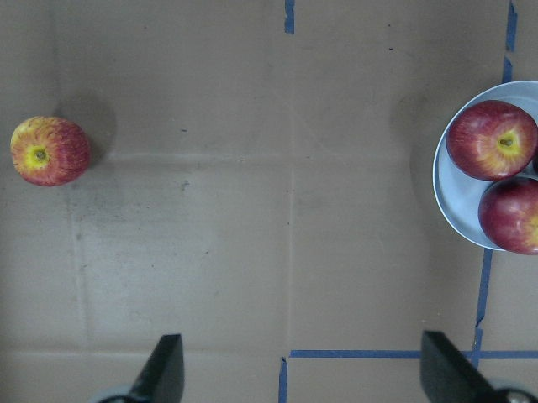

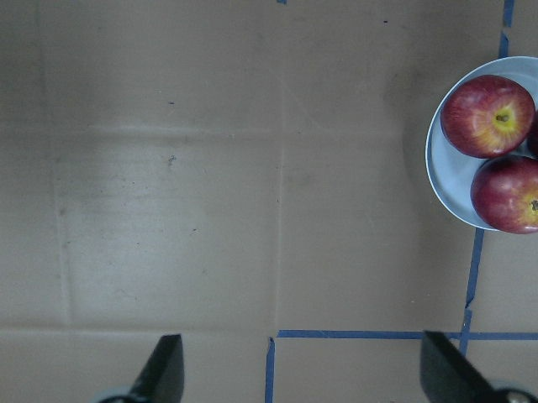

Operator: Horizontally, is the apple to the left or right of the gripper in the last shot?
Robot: Right
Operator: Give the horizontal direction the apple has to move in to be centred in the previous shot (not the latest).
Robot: Right
